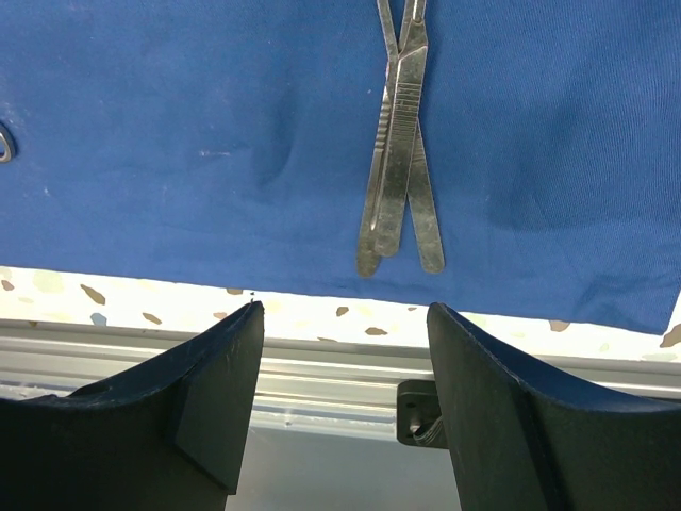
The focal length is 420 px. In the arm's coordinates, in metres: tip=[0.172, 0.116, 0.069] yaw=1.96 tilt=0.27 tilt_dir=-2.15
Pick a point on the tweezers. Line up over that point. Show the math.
Tweezers: pixel (398, 176)
Going straight down, the gripper lands at: (365, 226)
Offset right in the image ≈ 0.013 m
Offset up in the image ≈ 0.028 m
Image right, in the arm's axes = (cos(yaw), sin(yaw)) = (cos(1.96), sin(1.96)) = (-0.379, 0.925)
Image up, in the arm's axes = (-sin(yaw), cos(yaw)) = (-0.925, -0.379)
Move = offset right × image right + offset up × image up = 0.013 × (-0.379, 0.925) + 0.028 × (-0.925, -0.379) = (-0.031, 0.001) m
Goal = tip + move = (0.172, 0.116) + (-0.031, 0.001) = (0.141, 0.117) m
Distance to move = √((-0.031)² + 0.001²) = 0.031 m
Lined up to begin with (within 0.02 m)? 0.031 ≥ 0.02, so no
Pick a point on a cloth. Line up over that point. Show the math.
Cloth: pixel (195, 135)
Going straight down, the gripper lands at: (365, 226)
Offset right in the image ≈ -0.073 m
Offset up in the image ≈ 0.041 m
Image right, in the arm's axes = (cos(yaw), sin(yaw)) = (cos(1.96), sin(1.96)) = (-0.379, 0.925)
Image up, in the arm's axes = (-sin(yaw), cos(yaw)) = (-0.925, -0.379)
Move = offset right × image right + offset up × image up = -0.073 × (-0.379, 0.925) + 0.041 × (-0.925, -0.379) = (-0.010, -0.083) m
Goal = tip + move = (0.172, 0.116) + (-0.010, -0.083) = (0.162, 0.033) m
Distance to move = √((-0.010)² + (-0.083)²) = 0.084 m
Lined up to begin with (within 0.02 m)? 0.084 ≥ 0.02, so no
